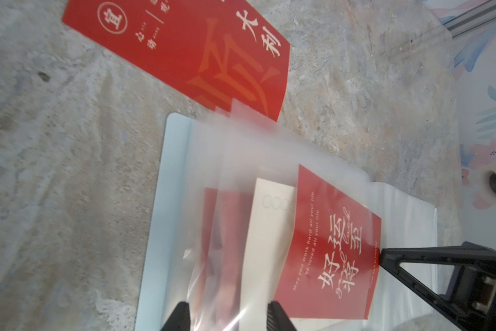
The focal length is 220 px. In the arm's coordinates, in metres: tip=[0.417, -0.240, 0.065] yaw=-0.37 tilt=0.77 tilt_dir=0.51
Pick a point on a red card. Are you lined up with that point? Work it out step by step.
Red card: pixel (191, 33)
Where the gripper would land if lowered straight down: (191, 280)
Gap right in the picture ~ -0.003 m
Gap up in the picture ~ 0.145 m
Picture right, in the arm's axes = (cos(yaw), sin(yaw)) = (cos(-0.37), sin(-0.37)) = (0.932, -0.362)
Picture up, in the arm's axes = (-sin(yaw), cos(yaw)) = (0.362, 0.932)
Move = gap right * picture right + gap up * picture up = -0.003 * (0.932, -0.362) + 0.145 * (0.362, 0.932) = (0.050, 0.136) m
New position = tip + move = (0.417, -0.240) + (0.050, 0.136) = (0.467, -0.104) m
Distance to move = sqrt(0.050**2 + 0.136**2) = 0.145 m
Lined up (within 0.02 m)? 0.145 >= 0.02, so no
